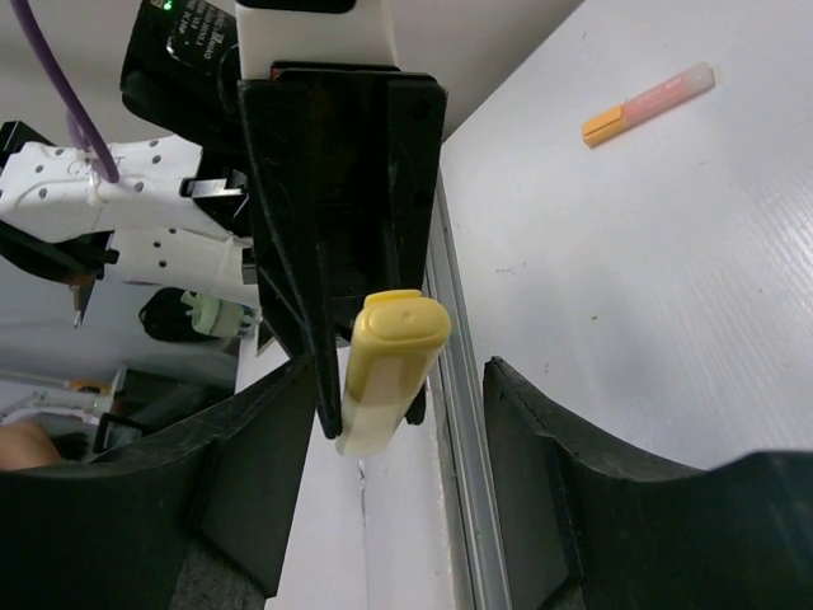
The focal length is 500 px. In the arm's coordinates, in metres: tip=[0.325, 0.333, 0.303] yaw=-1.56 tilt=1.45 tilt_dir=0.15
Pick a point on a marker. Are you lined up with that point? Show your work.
Marker: at (692, 81)
Where the gripper would land if lowered vertically: (746, 480)
Offset right in the picture ≈ 0.056 m (as if seen from straight overhead; perspective puts the point's pixel left of the landing spot)
Offset up in the picture ≈ 0.315 m
Picture right, in the arm's axes = (cos(yaw), sin(yaw)) = (cos(-1.56), sin(-1.56)) = (0.011, -1.000)
Picture up, in the arm's axes = (-sin(yaw), cos(yaw)) = (1.000, 0.011)
Move = offset right × picture right + offset up × picture up = 0.056 × (0.011, -1.000) + 0.315 × (1.000, 0.011) = (0.316, -0.053) m
Goal = tip + move = (0.325, 0.333) + (0.316, -0.053) = (0.641, 0.280) m
Distance to move = √(0.316² + (-0.053)²) = 0.320 m
Lined up (within 0.02 m)? 0.320 ≥ 0.02, so no
